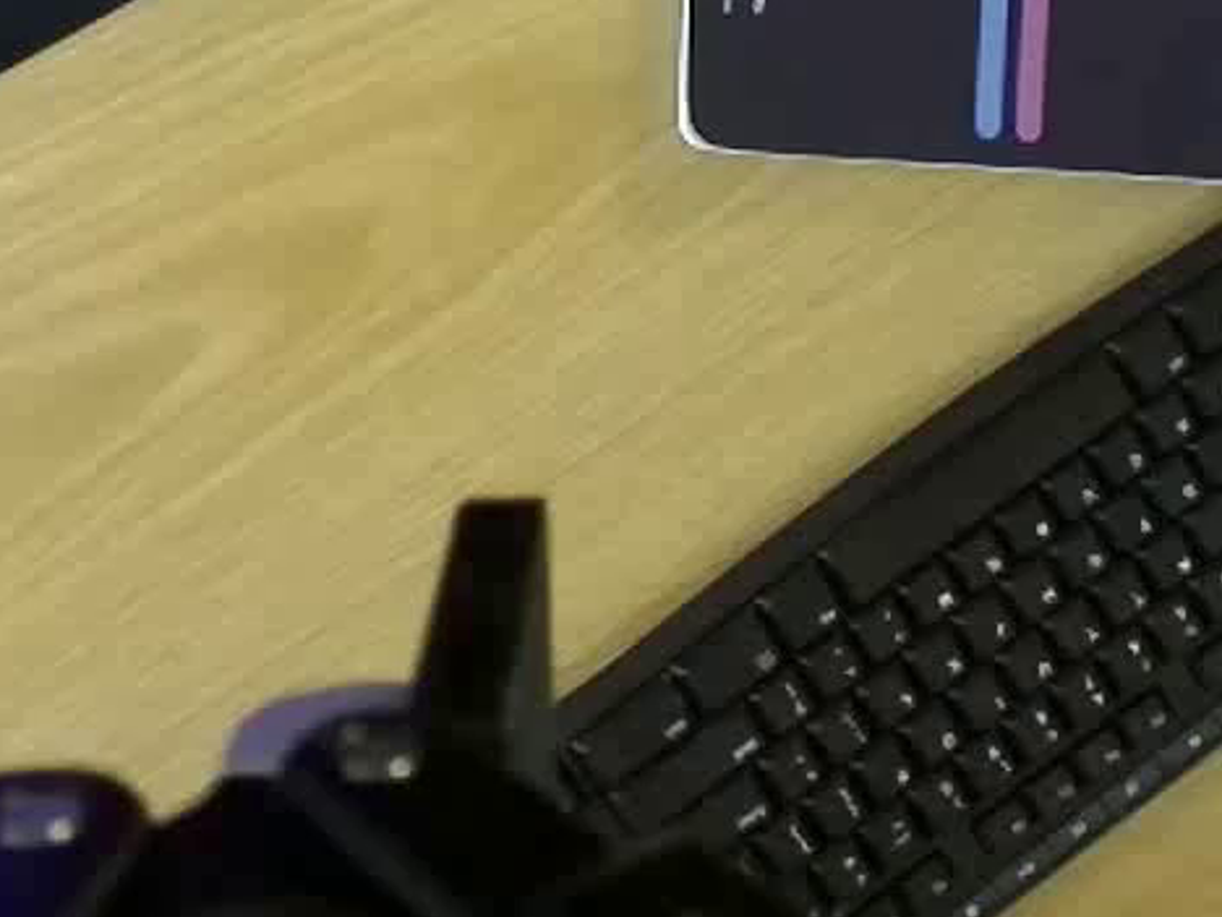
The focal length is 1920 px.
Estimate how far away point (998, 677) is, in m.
0.61
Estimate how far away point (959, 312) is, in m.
0.61
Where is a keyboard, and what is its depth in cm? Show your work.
Pixel: (1171, 510)
Opposite edges: (891, 447), (1149, 795)
Apparent span = sqrt((1149 - 891)**2 + (795 - 447)**2) = 433 px
Physical span ~ 14.4 cm
Distance = focal length * physical span / apparent span = 1920 * 14.4 / 433 = 63.9 cm
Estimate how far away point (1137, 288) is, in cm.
60.5
